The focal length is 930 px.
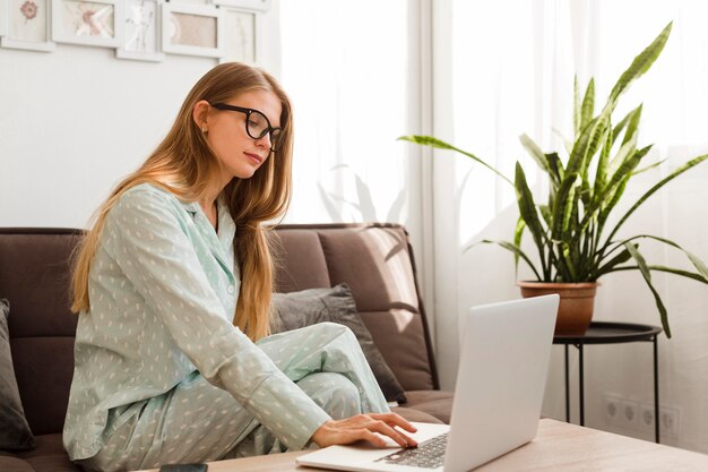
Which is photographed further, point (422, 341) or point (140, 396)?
point (422, 341)

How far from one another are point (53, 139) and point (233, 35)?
2.42 feet

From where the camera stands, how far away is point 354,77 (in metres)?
3.54

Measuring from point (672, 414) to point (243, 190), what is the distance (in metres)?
1.54

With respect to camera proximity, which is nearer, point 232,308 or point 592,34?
point 232,308

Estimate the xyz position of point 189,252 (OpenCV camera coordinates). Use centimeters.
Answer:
(-31, 3, 172)

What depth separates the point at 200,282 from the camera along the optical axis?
1.66 metres

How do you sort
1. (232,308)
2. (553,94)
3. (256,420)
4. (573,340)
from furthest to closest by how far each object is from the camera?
1. (553,94)
2. (573,340)
3. (232,308)
4. (256,420)

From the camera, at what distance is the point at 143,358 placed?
1815mm

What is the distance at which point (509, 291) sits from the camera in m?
3.39

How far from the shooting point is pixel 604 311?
3.08m

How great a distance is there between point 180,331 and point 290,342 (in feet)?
0.97

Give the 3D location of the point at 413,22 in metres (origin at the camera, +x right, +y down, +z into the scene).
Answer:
(0.24, -0.86, 3.73)

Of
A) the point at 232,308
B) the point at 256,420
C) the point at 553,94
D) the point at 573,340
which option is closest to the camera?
the point at 256,420

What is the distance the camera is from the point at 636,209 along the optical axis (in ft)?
9.64

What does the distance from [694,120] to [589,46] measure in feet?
1.61

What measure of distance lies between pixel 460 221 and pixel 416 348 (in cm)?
72

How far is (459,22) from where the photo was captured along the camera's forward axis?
3.60 metres

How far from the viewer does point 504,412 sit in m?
1.36

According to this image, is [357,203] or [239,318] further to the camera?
[357,203]

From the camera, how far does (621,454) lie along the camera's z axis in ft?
4.53

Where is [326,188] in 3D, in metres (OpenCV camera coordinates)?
(-0.10, -0.18, 3.46)

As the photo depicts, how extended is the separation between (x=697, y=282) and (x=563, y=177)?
502 mm
